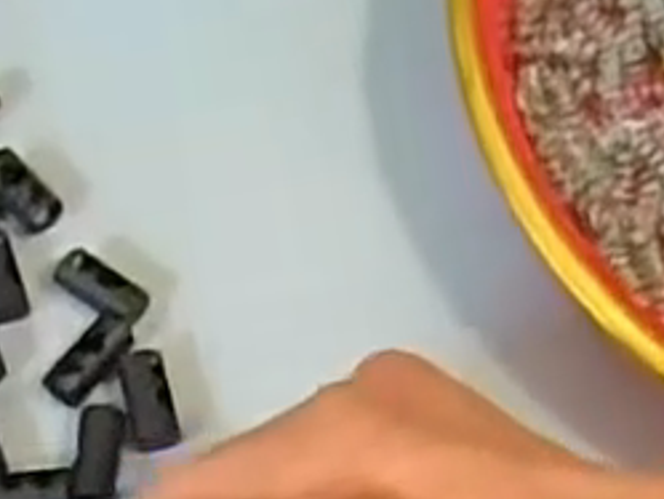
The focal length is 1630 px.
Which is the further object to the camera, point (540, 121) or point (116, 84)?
point (116, 84)

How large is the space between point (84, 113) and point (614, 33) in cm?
12.1

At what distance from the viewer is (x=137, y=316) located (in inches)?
12.30

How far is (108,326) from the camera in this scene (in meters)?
0.310

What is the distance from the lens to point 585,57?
0.334 m

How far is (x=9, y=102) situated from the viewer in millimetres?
341

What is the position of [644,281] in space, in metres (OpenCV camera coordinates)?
(0.059, 0.006, 0.311)

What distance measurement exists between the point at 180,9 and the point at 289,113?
0.036 meters

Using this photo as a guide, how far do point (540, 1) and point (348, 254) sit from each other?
3.29 inches

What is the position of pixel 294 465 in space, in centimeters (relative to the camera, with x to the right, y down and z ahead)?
(-0.5, 3.0, 22.2)

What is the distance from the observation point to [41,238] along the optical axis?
324mm

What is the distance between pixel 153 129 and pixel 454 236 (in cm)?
8.9

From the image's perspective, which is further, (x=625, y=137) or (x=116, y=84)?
(x=116, y=84)

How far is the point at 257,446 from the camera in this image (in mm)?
224

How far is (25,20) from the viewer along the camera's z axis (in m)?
0.362

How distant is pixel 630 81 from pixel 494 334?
0.198ft

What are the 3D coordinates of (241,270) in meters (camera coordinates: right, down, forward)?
(-0.021, 0.005, 0.383)

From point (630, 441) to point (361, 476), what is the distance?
95 mm

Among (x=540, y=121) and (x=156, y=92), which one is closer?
(x=540, y=121)

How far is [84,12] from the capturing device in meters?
0.370

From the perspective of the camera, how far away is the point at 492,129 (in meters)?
0.306
